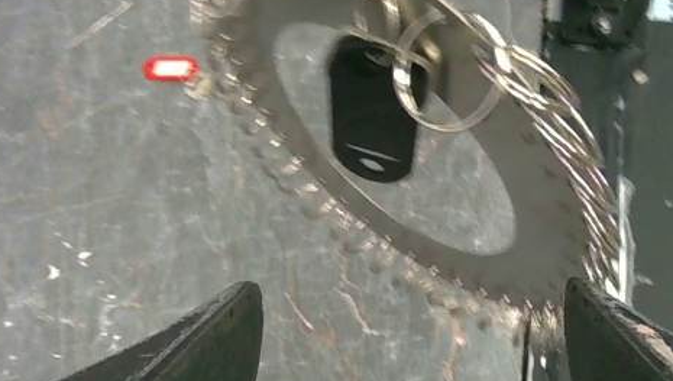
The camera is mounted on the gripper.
**Would you say the point at (653, 373) is behind the point at (539, 12), depth-wise, from the camera's view?**
No

**Which sits closer to the camera, the point at (184, 210) or the point at (637, 354), in this frame?**
That's the point at (637, 354).

**Is the point at (3, 255) located more distant from the camera compared to the point at (342, 357)?**
Yes

**Estimate how far from the lens the point at (660, 6) is.**
Estimated at 50.6 cm.

**How far off is the point at (653, 373) from the point at (342, 357)?**
roughly 35.8 cm

**The point at (184, 210) to the point at (660, 6), how far?**
Best guess: 42.7 cm.

**how far the point at (539, 12) from the point at (3, 255)**
Just about 47.1 cm.

